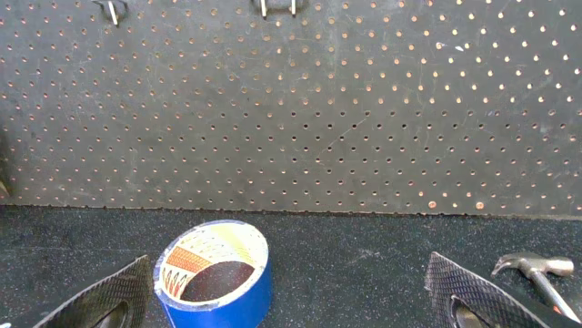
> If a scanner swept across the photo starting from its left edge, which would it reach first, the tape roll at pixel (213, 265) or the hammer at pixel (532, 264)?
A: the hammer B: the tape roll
B
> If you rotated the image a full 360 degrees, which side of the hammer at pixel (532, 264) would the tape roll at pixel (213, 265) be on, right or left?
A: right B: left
B
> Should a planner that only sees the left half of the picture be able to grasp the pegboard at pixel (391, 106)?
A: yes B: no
B
